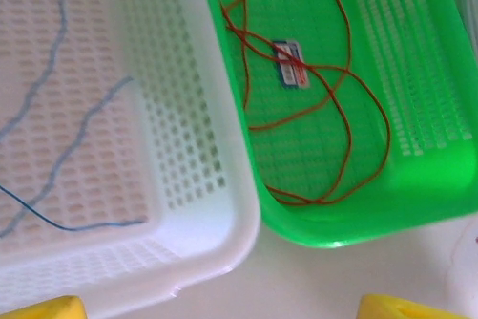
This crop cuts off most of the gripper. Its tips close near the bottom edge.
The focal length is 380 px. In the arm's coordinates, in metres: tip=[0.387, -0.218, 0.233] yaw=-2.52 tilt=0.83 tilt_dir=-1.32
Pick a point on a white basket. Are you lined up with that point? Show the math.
White basket: at (196, 252)
Where the gripper would land, going straight down: (143, 305)
Offset right in the picture ≈ 0.030 m
Offset up in the picture ≈ 0.028 m
Picture right, in the arm's axes = (cos(yaw), sin(yaw)) = (cos(-2.52), sin(-2.52)) = (-0.813, -0.582)
Picture up, in the arm's axes = (-sin(yaw), cos(yaw)) = (0.582, -0.813)
Move = offset right × picture right + offset up × picture up = 0.030 × (-0.813, -0.582) + 0.028 × (0.582, -0.813) = (-0.008, -0.040) m
Goal = tip + move = (0.387, -0.218) + (-0.008, -0.040) = (0.379, -0.258) m
Distance to move = √((-0.008)² + (-0.040)²) = 0.041 m
Lined up (within 0.02 m)? 0.041 ≥ 0.02, so no
